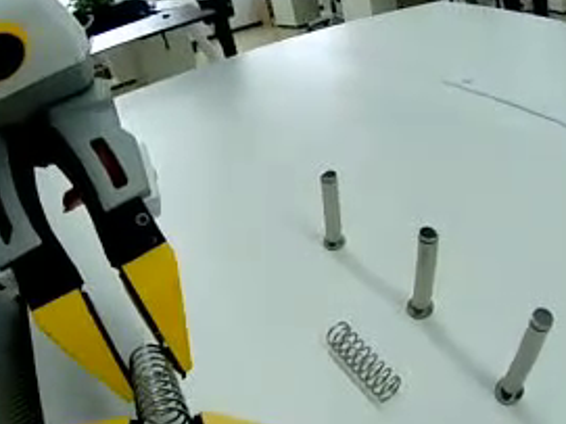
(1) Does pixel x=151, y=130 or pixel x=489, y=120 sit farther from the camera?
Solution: pixel x=151, y=130
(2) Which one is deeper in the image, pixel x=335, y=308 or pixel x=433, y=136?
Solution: pixel x=433, y=136
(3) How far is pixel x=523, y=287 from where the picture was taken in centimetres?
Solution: 26.1
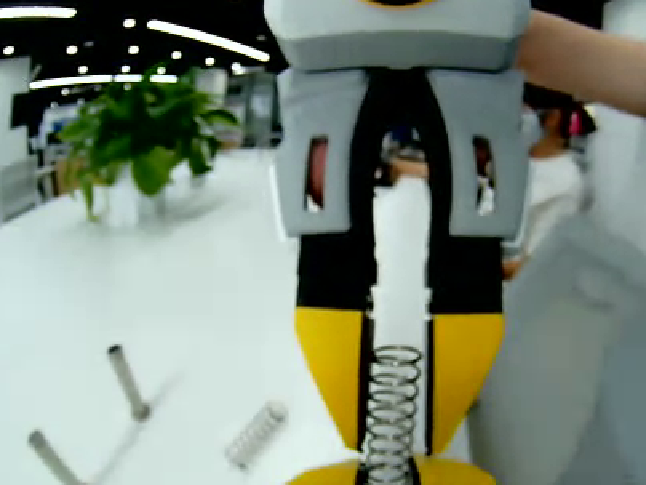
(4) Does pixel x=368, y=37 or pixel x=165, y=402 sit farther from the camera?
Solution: pixel x=165, y=402
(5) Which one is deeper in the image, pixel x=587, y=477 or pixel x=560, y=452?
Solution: pixel x=560, y=452
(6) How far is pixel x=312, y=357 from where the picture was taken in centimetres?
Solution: 9.6
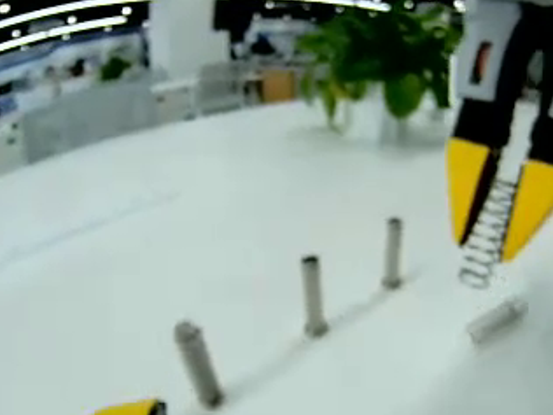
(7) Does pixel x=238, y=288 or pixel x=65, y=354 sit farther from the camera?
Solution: pixel x=238, y=288
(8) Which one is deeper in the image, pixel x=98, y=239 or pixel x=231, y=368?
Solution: pixel x=98, y=239
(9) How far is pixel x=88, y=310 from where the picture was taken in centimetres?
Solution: 28.7
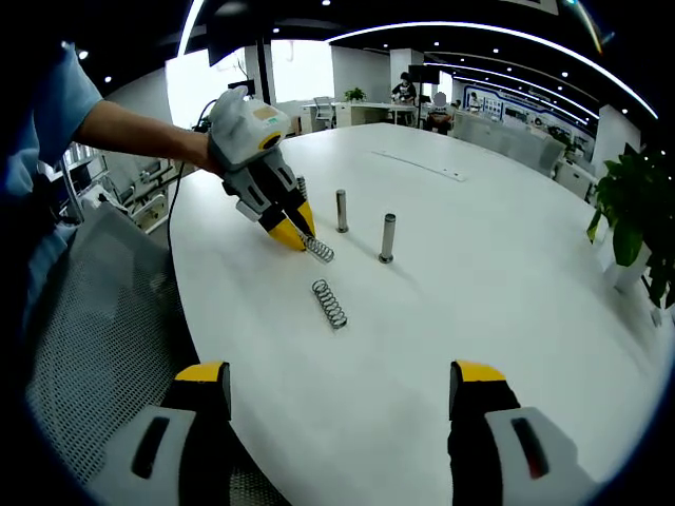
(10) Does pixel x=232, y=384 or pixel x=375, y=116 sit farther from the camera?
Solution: pixel x=375, y=116
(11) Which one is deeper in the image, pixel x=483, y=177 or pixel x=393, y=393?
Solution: pixel x=483, y=177
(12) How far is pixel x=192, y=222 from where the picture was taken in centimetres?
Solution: 35.4
